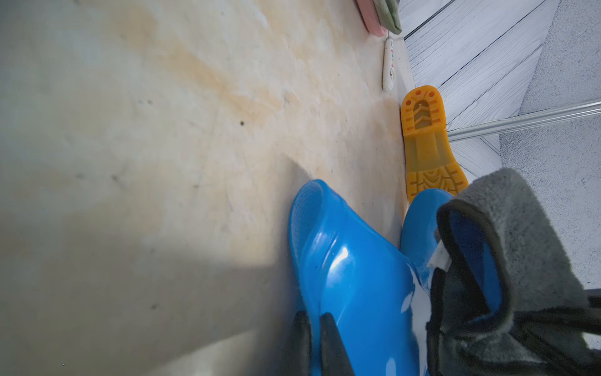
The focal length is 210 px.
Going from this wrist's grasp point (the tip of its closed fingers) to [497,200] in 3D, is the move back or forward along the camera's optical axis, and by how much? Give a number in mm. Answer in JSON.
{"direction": "forward", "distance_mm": 22}

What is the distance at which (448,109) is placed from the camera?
66.6 centimetres

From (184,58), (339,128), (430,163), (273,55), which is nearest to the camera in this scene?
(184,58)

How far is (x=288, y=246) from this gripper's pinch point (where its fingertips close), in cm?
2.9

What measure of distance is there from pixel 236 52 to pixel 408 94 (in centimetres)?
33.7

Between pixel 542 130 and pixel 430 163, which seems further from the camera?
pixel 542 130

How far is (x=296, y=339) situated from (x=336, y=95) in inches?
5.64

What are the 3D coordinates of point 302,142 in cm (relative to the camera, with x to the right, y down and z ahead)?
(-0.1, -2.7, 11.5)

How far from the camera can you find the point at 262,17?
0.309ft

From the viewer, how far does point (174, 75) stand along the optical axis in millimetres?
62

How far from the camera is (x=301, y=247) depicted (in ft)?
0.290

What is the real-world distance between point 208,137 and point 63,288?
4.8cm

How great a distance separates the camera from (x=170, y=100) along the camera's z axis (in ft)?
0.200

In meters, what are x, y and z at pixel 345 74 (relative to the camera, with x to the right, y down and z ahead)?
(0.033, -0.091, 0.169)

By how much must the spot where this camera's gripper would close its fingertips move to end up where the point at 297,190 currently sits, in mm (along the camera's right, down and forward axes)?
(-4, -53, 12)

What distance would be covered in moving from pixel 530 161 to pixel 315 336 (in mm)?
929

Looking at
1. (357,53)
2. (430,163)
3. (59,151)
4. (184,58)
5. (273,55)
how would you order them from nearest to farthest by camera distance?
1. (59,151)
2. (184,58)
3. (273,55)
4. (357,53)
5. (430,163)

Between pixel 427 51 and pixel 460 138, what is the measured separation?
1.267 feet

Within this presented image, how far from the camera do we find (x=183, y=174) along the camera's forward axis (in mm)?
62

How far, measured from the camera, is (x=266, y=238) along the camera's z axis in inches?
3.44

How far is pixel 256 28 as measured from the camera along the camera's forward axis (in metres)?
0.091

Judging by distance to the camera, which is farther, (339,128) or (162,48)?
(339,128)

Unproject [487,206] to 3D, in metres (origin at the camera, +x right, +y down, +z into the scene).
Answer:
(0.098, 0.005, 0.113)

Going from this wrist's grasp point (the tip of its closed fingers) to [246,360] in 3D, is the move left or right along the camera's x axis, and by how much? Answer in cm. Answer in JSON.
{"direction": "left", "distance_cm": 2.2}

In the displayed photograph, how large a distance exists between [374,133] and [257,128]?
166 millimetres

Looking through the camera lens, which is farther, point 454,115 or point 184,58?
point 454,115

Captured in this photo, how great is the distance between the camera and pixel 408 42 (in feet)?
1.492
